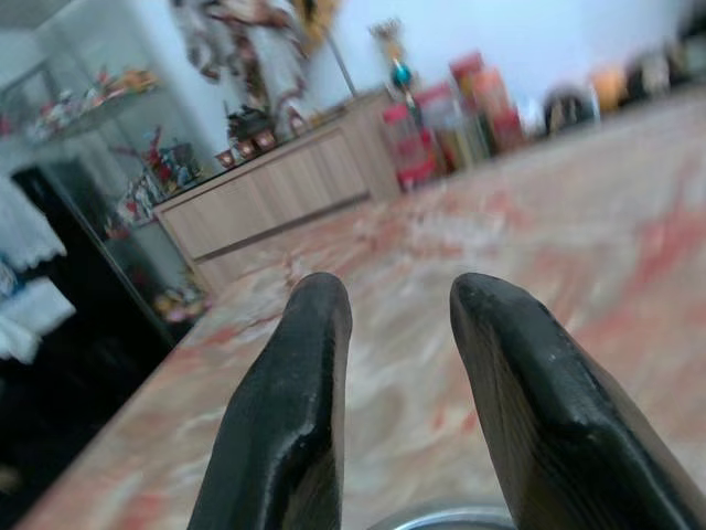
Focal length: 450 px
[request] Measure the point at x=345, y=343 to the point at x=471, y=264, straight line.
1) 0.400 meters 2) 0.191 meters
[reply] 1
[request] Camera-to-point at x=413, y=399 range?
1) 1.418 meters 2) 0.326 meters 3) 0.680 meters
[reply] 2
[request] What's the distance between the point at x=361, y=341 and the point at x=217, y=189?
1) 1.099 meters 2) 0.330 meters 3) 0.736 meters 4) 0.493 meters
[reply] 3
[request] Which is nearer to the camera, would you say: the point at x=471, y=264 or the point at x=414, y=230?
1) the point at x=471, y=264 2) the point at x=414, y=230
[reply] 1
